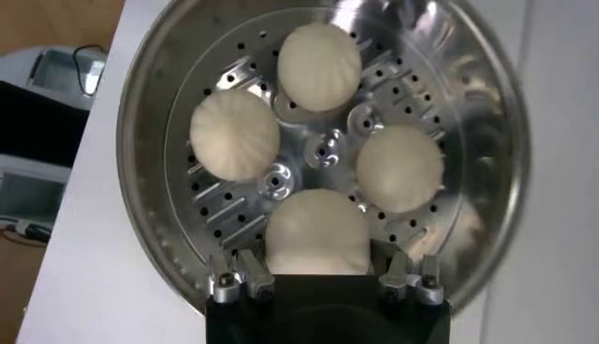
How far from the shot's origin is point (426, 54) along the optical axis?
11.39 inches

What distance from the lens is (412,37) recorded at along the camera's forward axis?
0.291 m

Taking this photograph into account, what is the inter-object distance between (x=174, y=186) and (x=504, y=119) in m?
0.272

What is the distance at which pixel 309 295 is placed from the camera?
151 millimetres

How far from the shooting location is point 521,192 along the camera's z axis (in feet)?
0.726

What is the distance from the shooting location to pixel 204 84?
0.928ft

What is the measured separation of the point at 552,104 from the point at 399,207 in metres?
0.397

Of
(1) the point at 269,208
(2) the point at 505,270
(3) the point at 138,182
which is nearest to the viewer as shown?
(3) the point at 138,182

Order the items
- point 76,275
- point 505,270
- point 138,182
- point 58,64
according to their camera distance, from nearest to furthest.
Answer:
point 138,182 → point 76,275 → point 505,270 → point 58,64

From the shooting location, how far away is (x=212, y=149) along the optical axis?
0.236 metres

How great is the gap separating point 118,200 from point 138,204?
24.6 centimetres

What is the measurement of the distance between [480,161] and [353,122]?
0.372 feet

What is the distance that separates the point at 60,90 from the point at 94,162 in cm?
77.6

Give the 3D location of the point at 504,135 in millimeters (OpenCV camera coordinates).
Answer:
(152, -29, 229)

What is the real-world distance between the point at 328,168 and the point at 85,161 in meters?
0.338

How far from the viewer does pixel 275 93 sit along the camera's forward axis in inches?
11.42

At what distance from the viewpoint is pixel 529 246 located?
1.465 feet

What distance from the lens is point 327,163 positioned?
28.6cm

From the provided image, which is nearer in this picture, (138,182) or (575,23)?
(138,182)

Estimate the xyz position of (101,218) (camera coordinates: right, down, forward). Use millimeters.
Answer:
(-266, 59, 401)

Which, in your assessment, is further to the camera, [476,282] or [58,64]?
[58,64]

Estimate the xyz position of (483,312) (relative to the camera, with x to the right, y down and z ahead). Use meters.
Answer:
(0.257, 0.198, 0.432)
